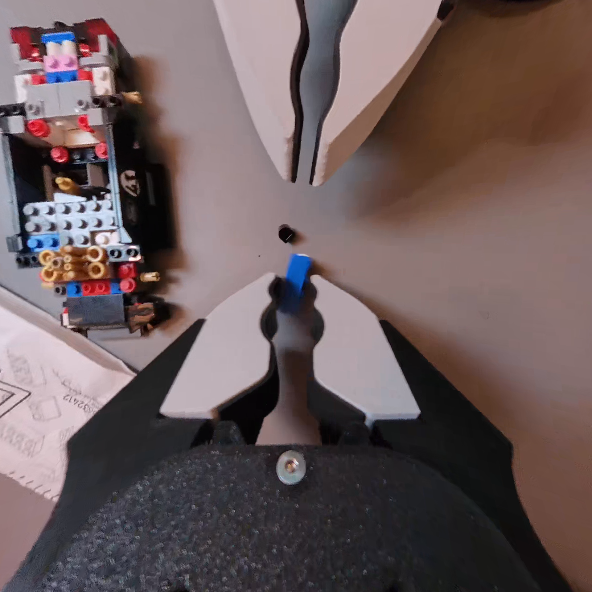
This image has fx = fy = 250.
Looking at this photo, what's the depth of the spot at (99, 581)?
I'd say 36 mm.
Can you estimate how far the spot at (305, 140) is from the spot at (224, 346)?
They're about 126 mm apart.
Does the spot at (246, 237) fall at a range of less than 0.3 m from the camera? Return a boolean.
True
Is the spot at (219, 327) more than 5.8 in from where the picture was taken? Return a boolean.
False
